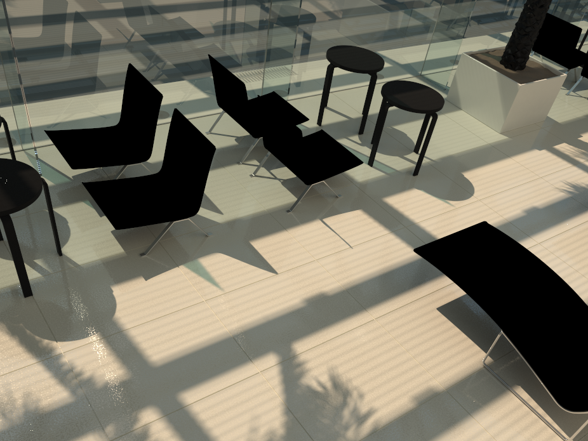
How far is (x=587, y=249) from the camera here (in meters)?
5.76

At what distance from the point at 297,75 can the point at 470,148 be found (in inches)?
92.1

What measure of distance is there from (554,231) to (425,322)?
227cm

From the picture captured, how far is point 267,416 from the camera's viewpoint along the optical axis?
3.60m

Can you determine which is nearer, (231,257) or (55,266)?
(55,266)

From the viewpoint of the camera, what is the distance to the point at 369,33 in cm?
767

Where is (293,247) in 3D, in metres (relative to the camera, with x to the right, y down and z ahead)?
(0.00, 0.25, 5.10)

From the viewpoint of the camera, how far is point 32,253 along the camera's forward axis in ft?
14.9

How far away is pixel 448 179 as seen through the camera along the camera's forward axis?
6.46 m

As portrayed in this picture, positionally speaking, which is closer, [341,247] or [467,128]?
[341,247]

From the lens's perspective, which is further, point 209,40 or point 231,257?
point 209,40

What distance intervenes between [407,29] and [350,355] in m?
5.38

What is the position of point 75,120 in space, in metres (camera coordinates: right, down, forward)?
(-2.23, -0.99, 5.88)

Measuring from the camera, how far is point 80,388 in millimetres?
3583

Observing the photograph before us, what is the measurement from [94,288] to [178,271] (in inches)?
27.0

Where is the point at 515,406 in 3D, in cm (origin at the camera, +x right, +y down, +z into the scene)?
(166, 138, 397)

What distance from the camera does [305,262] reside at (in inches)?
195

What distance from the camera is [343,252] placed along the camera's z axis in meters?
5.15

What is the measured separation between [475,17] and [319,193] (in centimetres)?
459

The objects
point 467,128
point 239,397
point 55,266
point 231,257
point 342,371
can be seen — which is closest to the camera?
point 239,397

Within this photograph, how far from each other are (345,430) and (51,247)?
287cm

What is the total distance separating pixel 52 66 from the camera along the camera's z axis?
5.49 meters

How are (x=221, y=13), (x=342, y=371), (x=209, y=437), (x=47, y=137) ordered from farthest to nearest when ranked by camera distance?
(x=221, y=13) > (x=47, y=137) > (x=342, y=371) > (x=209, y=437)
